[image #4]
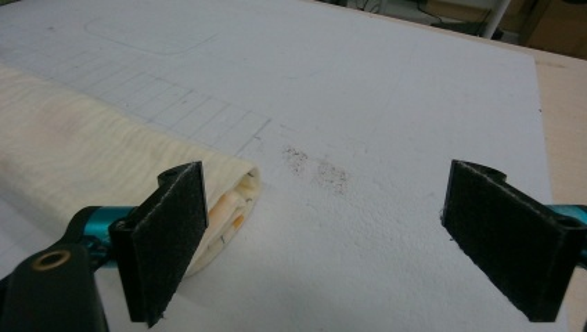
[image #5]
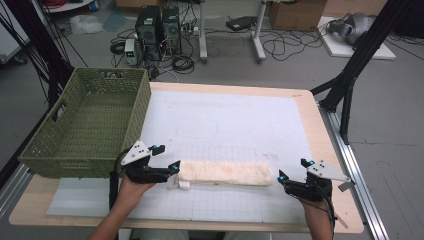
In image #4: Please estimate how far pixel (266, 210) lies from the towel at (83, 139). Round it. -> Roughly 5 inches in a straight line.
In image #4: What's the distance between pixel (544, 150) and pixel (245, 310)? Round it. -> It comes to 9 inches.
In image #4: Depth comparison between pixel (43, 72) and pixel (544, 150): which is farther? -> It would be pixel (43, 72).
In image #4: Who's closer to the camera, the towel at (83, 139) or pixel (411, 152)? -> It looks like the towel at (83, 139) is nearer.
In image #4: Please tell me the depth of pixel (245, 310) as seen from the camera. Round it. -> It's roughly 5 inches from the lens.
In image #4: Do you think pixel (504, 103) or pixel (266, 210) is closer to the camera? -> Closer: pixel (266, 210)
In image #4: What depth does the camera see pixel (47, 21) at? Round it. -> Roughly 14 inches.
